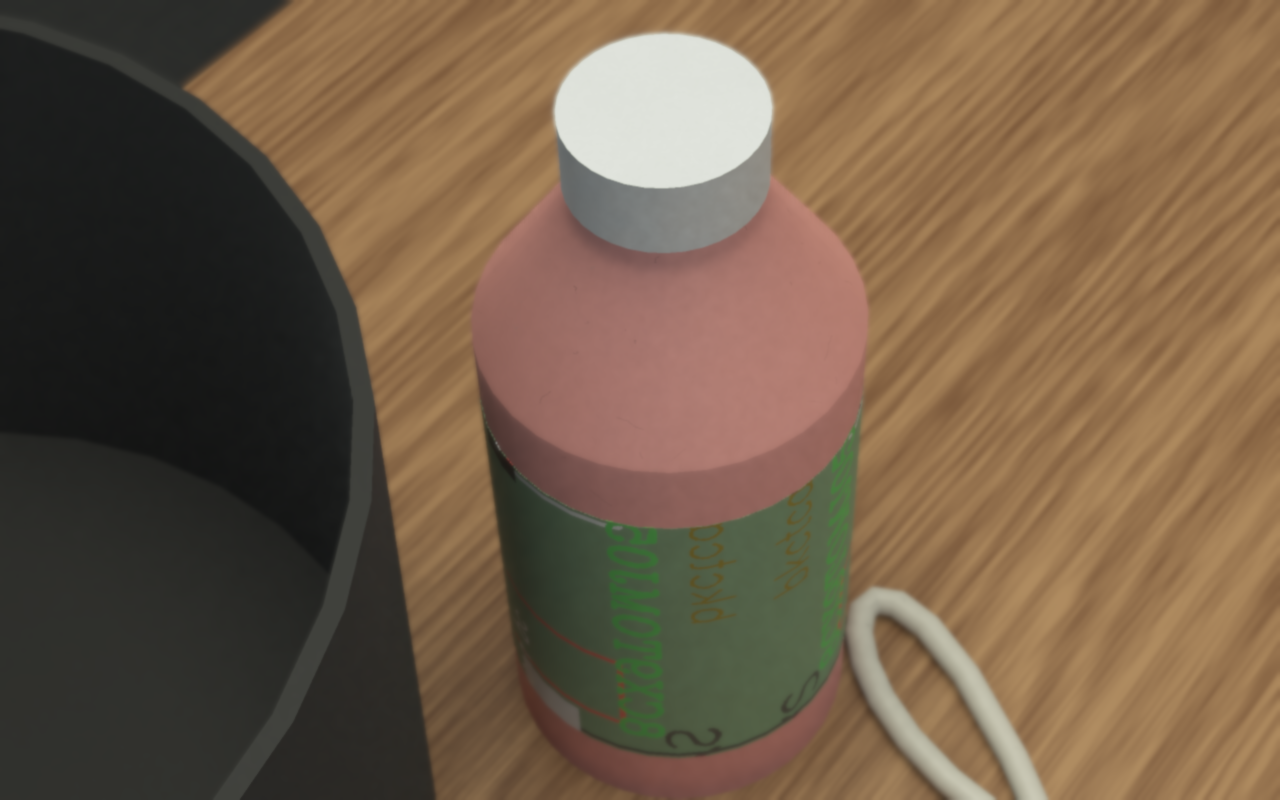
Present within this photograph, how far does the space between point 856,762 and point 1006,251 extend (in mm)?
129

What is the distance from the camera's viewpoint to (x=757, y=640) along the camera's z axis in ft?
1.204

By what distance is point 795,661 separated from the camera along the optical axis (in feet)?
1.248

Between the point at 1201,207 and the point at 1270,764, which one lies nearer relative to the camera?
the point at 1270,764

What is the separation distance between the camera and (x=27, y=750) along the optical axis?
16.09 inches

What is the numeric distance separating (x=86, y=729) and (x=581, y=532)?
0.121 m

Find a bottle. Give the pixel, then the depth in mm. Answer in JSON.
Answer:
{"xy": [672, 429], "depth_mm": 323}

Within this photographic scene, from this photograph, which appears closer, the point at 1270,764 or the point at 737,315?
the point at 737,315

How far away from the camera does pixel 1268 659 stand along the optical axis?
41.8 cm

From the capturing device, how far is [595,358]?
0.322m

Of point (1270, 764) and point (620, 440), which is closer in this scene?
point (620, 440)

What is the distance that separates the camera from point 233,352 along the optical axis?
39.9 cm

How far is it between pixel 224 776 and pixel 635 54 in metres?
0.163

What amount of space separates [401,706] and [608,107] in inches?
3.87

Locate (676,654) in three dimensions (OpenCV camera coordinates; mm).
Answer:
(6, 41, 365)

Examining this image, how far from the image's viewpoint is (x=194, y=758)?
0.407m

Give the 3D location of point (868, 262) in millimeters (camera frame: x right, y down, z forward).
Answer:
(49, -29, 481)

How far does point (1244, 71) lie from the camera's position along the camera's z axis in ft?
1.682
